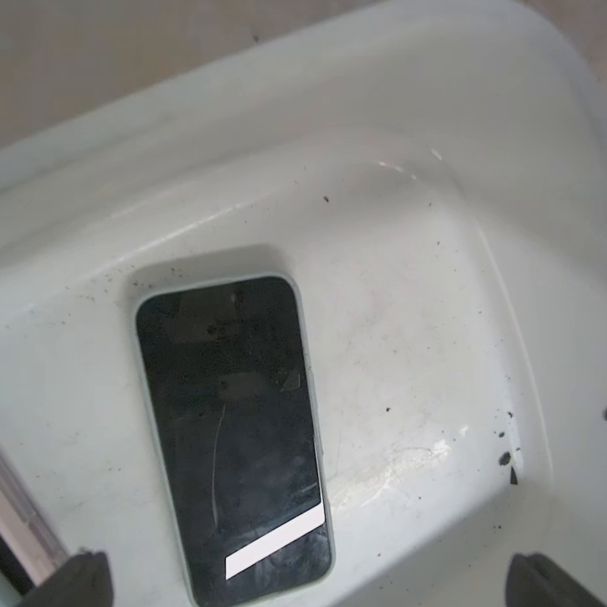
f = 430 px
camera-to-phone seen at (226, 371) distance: 0.199 m
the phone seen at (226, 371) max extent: 0.148 m
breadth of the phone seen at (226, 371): 0.072 m
